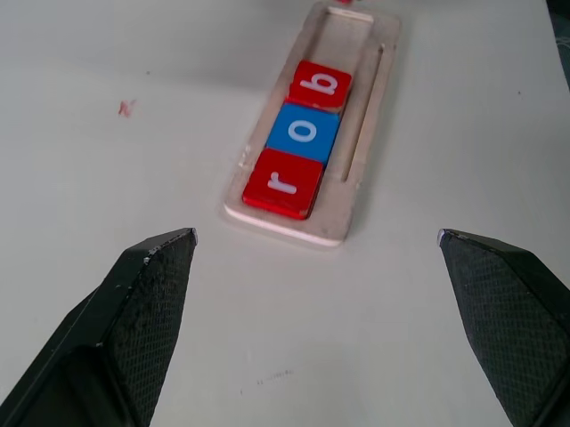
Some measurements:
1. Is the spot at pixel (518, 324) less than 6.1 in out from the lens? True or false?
True.
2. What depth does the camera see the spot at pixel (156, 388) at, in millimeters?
Approx. 73 mm.
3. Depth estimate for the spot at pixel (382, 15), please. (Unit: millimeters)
Approx. 225 mm.
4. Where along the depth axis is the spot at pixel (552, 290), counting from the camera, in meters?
Approx. 0.065 m.
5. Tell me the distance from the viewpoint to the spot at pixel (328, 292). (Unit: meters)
Approx. 0.150 m.
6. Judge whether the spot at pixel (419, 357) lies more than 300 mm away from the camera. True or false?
False.
